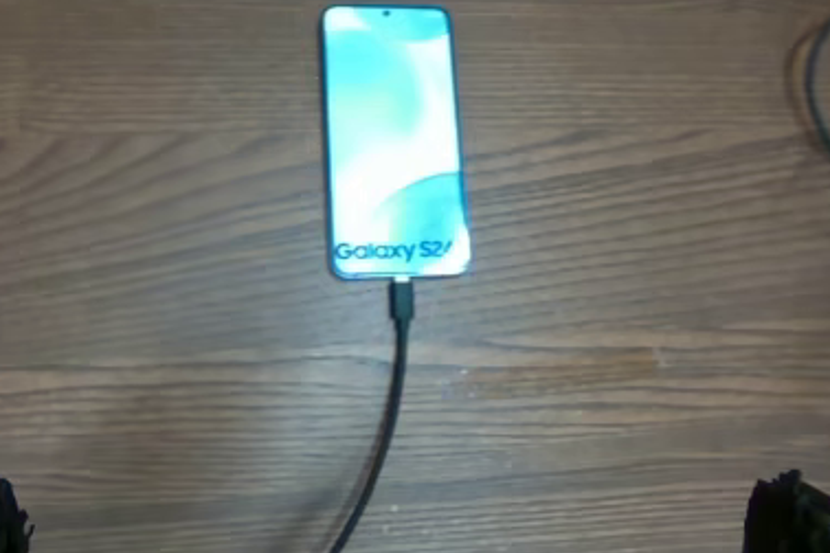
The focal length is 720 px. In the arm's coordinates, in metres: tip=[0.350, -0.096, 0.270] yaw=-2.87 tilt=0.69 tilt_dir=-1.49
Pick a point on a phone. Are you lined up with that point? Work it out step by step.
Phone: pixel (398, 198)
Where the gripper would land if lowered vertically: (282, 451)
Gap right in the image ≈ 0.057 m
Gap up in the image ≈ 0.135 m
Image right, in the arm's axes = (cos(yaw), sin(yaw)) = (cos(-2.87), sin(-2.87)) = (-0.963, -0.268)
Image up, in the arm's axes = (-sin(yaw), cos(yaw)) = (0.268, -0.963)
Move = gap right · image right + gap up · image up = 0.057 · (-0.963, -0.268) + 0.135 · (0.268, -0.963) = (-0.019, -0.145) m
New position = tip + move = (0.350, -0.096) + (-0.019, -0.145) = (0.331, -0.241) m
Length of the move = √((-0.019)² + (-0.145)²) = 0.146 m
Lined up (within 0.02 m)? 0.146 ≥ 0.02, so no
